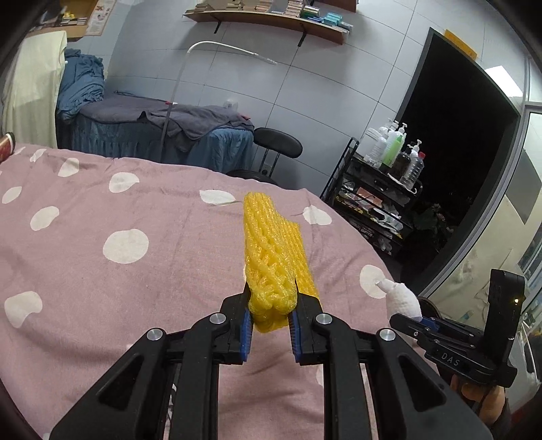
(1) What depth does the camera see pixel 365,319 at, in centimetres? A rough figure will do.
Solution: I'd say 27cm.
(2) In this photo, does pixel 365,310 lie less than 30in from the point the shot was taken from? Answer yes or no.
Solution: yes
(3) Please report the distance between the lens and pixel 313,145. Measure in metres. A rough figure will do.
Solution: Close to 1.24m.
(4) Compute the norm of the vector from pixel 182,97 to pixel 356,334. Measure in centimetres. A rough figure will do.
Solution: The distance is about 184cm.
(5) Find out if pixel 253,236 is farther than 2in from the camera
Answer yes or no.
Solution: yes
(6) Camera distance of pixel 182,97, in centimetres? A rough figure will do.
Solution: Maybe 133cm.
